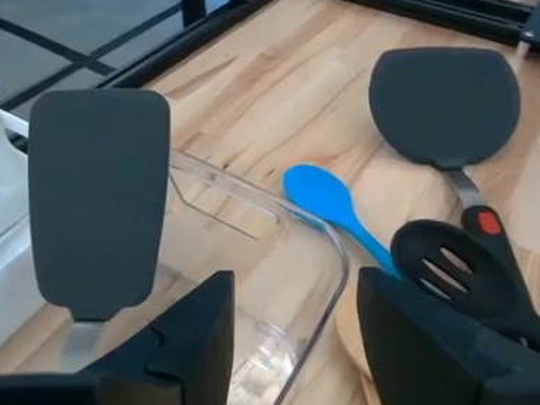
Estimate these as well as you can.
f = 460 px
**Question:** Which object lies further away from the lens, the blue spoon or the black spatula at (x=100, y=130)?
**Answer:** the blue spoon

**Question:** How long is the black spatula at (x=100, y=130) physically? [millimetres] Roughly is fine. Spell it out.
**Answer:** one hundred twenty-six millimetres

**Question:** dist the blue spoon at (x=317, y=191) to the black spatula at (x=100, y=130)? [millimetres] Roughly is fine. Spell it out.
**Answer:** one hundred seventy-three millimetres

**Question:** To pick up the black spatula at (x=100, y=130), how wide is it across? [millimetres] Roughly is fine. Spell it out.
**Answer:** sixty-nine millimetres

